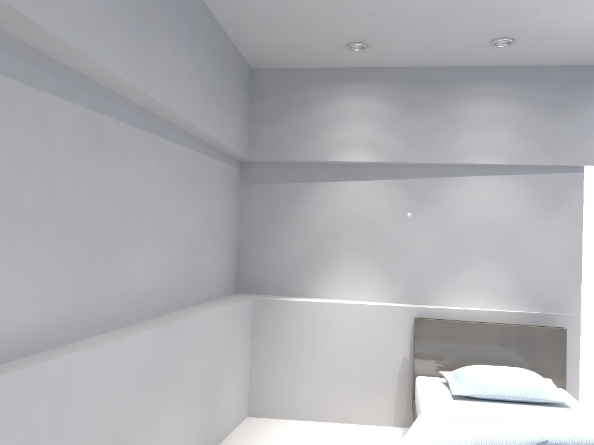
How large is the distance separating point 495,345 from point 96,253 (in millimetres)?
2790

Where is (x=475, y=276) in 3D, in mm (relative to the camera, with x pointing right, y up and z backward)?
(1364, -409, -3921)

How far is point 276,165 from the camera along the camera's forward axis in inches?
167

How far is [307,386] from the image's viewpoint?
3.89 meters

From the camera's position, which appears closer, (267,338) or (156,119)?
(156,119)

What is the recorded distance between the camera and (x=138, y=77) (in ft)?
7.46

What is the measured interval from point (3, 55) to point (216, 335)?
6.79 feet

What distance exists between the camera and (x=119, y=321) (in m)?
2.46

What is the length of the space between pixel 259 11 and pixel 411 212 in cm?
187

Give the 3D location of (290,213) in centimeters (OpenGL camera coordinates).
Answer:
(-5, 7, -421)

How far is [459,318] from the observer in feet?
12.6

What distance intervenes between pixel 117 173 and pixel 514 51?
2838 mm

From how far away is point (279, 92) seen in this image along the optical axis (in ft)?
13.6

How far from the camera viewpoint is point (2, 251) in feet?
5.59

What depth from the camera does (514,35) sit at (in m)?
3.34

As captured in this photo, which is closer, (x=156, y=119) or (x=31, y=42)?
(x=31, y=42)

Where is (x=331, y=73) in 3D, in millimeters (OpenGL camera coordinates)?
(275, 1186, -4100)

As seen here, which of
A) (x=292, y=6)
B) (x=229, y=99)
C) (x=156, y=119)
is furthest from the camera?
(x=229, y=99)

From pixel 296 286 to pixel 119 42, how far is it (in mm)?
2527

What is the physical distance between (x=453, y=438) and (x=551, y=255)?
2.13 meters

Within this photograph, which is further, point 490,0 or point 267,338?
point 267,338

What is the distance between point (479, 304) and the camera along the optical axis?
12.8ft

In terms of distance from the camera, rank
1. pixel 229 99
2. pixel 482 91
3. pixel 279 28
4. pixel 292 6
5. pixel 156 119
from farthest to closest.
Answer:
pixel 482 91
pixel 229 99
pixel 279 28
pixel 292 6
pixel 156 119
